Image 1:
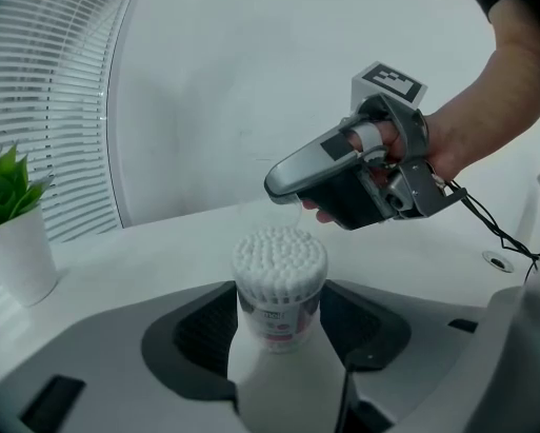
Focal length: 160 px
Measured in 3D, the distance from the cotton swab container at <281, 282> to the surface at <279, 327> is 4.3 centimeters.
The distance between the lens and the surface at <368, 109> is 10.6 centimeters.
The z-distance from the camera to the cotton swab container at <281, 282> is 7.0 centimeters.
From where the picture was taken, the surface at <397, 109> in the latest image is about 9.3 centimeters away.
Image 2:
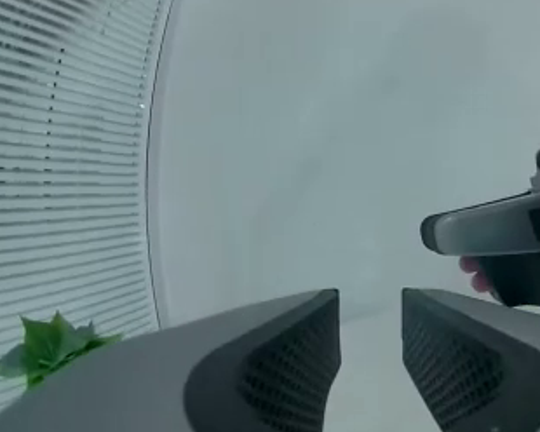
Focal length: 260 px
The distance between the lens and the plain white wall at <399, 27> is 45.3 centimeters.
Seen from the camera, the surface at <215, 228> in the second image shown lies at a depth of 80.0 centimeters.
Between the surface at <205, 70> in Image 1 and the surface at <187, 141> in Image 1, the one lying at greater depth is the surface at <187, 141> in Image 1.
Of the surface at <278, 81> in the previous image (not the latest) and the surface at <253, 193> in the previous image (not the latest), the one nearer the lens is the surface at <278, 81> in the previous image (not the latest).
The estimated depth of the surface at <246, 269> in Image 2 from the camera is 75.2 centimeters.
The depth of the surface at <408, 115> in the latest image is 47.6 centimeters.
